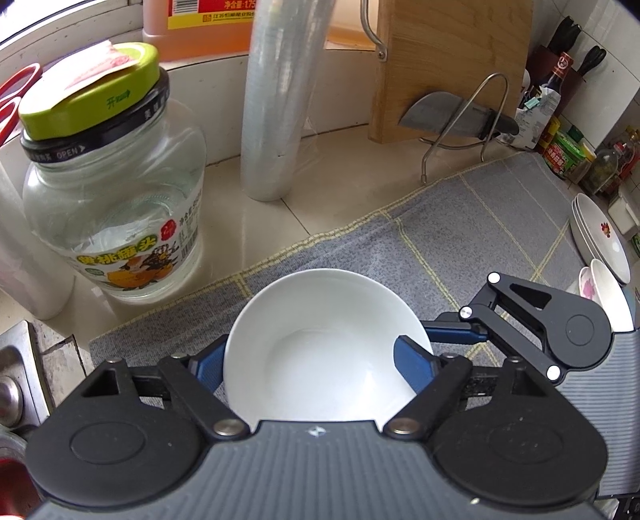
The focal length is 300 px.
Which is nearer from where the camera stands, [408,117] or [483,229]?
[408,117]

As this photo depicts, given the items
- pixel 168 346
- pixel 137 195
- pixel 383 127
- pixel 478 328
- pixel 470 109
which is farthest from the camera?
pixel 470 109

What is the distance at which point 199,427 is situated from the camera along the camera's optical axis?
0.208ft

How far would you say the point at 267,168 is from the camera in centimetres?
22.3

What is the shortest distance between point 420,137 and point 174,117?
232 mm

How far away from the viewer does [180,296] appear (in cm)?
19.3

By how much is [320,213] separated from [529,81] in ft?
1.78

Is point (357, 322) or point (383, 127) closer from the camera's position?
point (357, 322)

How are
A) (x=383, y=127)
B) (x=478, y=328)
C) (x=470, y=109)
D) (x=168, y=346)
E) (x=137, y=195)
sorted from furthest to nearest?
1. (x=470, y=109)
2. (x=383, y=127)
3. (x=168, y=346)
4. (x=478, y=328)
5. (x=137, y=195)

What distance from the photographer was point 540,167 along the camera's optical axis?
447 millimetres

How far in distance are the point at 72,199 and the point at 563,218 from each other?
60.9 centimetres

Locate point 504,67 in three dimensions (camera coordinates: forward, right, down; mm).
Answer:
(277, 256, -276)

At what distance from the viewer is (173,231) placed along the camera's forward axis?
0.475 ft

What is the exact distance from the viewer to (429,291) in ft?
0.79

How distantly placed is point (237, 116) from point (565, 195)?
1.982 feet

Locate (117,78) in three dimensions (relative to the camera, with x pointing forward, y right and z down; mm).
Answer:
(76, -76, -72)

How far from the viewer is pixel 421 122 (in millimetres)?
248

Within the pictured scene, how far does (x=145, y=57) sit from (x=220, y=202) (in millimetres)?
160

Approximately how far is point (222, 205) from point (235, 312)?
0.327 feet

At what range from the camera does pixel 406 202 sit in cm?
29.0

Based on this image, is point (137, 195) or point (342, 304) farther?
point (342, 304)

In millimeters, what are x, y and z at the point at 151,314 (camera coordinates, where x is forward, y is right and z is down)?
(181, -114, 31)

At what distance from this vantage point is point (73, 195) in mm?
96
